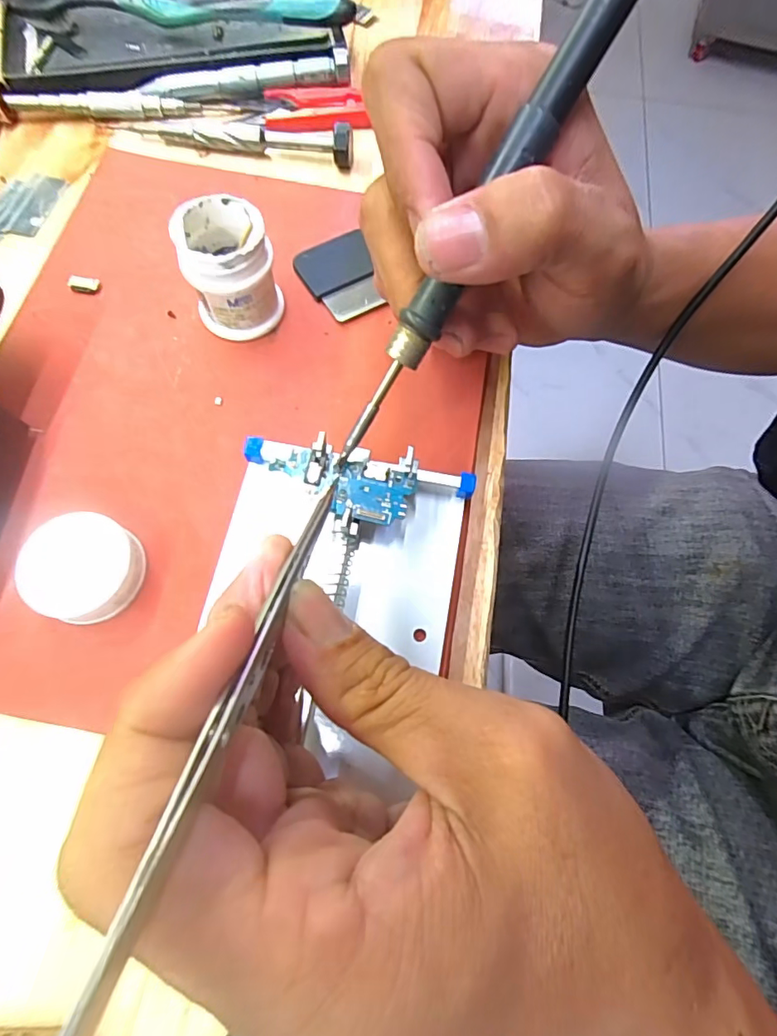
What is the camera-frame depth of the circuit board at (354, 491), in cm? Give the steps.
Edges: (267, 467), (417, 479)
Physical span across the view ≈ 5.1 cm
Apparent span = √((417 − 267)² + (479 − 467)²) = 150 px
Focal length ≈ 500 px
Distance = focal length × physical span ÷ apparent span = 500 × 5.1 ÷ 150 = 17.0 cm
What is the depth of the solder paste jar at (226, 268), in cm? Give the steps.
Edges: (207, 195), (250, 341)
Physical span across the view ≈ 5.9 cm
Apparent span = √((250 − 207)² + (341 − 195)²) = 152 px
Distance = focal length × physical span ÷ apparent span = 500 × 5.9 ÷ 152 = 19.4 cm
